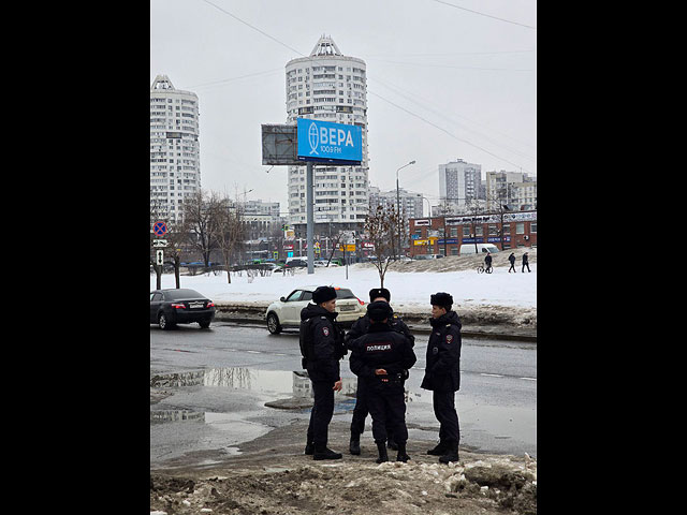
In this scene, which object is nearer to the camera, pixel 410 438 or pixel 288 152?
pixel 410 438

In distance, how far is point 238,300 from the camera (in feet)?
122

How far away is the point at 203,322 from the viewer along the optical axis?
87.0 ft

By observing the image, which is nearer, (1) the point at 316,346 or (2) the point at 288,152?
(1) the point at 316,346

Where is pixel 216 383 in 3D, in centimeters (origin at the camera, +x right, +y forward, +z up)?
(-236, 1413, -234)

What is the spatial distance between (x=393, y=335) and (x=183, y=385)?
23.8ft

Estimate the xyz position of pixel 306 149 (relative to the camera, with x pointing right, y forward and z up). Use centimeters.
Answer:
(-270, 5538, 785)

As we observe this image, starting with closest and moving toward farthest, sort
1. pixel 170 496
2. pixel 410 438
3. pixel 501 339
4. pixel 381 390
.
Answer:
1. pixel 170 496
2. pixel 381 390
3. pixel 410 438
4. pixel 501 339

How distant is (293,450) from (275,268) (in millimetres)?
58124

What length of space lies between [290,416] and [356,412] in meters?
2.65

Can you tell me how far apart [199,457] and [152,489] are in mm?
2313

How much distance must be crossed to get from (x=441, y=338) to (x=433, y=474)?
62.8 inches

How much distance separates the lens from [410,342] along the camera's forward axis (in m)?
7.85

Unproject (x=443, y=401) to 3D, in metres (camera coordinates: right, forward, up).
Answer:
(1.06, 8.03, -1.52)

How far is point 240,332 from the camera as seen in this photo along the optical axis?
2470cm

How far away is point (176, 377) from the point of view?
14953mm

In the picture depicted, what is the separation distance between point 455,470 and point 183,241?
171ft

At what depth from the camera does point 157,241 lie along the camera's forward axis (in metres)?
30.3

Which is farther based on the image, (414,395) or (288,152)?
(288,152)

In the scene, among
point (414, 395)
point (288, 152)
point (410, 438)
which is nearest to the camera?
point (410, 438)

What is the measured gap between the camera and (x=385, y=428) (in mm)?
8078

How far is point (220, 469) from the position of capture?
768 cm

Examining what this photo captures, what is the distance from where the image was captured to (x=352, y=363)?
25.9 feet
